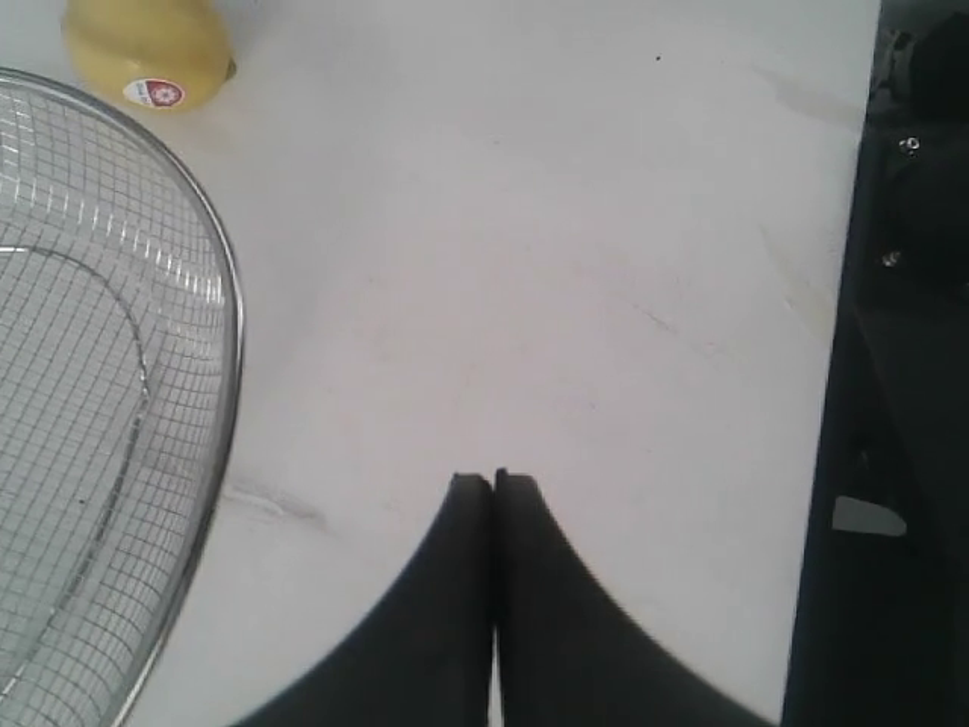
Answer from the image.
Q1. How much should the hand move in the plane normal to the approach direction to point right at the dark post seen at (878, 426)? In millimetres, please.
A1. To line the gripper up with the dark post seen at (878, 426) in its own frame, it should move 186 mm to the right and 97 mm down.

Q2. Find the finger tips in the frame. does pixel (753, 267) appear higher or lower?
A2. In the frame, pixel (753, 267) appears higher than the finger tips.

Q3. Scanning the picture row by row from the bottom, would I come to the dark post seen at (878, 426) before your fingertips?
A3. No.

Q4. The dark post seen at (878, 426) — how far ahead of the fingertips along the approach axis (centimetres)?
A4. The dark post seen at (878, 426) is 21.8 cm ahead.

